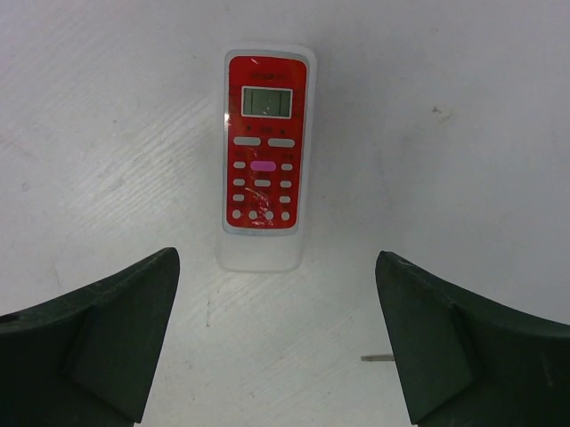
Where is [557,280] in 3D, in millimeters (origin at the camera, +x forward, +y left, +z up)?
(260, -205, -51)

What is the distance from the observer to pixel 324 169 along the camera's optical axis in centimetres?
22.0

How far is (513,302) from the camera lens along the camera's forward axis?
0.856 ft

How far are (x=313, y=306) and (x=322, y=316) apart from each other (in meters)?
0.011

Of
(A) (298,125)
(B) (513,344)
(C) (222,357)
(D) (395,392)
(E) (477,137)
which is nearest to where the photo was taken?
(B) (513,344)

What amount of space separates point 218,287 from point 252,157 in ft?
0.307

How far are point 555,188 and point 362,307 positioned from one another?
156mm

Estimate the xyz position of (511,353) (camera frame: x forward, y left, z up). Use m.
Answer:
(0.062, -0.041, -0.025)

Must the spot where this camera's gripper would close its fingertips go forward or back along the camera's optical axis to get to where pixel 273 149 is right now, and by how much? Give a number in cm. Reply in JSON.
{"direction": "forward", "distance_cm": 4.8}

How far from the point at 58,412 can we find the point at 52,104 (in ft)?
0.595

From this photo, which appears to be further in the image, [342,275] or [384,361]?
[384,361]

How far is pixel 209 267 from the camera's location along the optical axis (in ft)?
0.757

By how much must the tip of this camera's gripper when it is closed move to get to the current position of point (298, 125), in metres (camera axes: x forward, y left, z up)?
(0.046, -0.012, 0.067)

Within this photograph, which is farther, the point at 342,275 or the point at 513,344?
the point at 342,275

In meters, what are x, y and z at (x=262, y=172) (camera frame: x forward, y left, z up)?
(0.199, 0.012, 0.023)

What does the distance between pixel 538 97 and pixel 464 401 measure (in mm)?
221

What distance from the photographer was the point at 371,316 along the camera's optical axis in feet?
0.828

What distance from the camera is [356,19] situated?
0.199 m

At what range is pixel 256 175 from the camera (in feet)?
0.654

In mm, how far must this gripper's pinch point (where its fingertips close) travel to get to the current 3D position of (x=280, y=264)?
87

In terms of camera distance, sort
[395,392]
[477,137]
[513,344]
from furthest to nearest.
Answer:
[395,392] → [477,137] → [513,344]

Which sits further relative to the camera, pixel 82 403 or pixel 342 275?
pixel 342 275

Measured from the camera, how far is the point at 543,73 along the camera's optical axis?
0.217 meters

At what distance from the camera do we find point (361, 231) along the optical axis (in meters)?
0.234

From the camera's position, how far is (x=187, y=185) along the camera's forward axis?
0.215 metres

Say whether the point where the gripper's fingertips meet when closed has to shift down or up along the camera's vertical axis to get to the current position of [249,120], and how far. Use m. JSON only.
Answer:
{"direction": "up", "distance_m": 0.069}

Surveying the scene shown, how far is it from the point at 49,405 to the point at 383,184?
0.660 ft
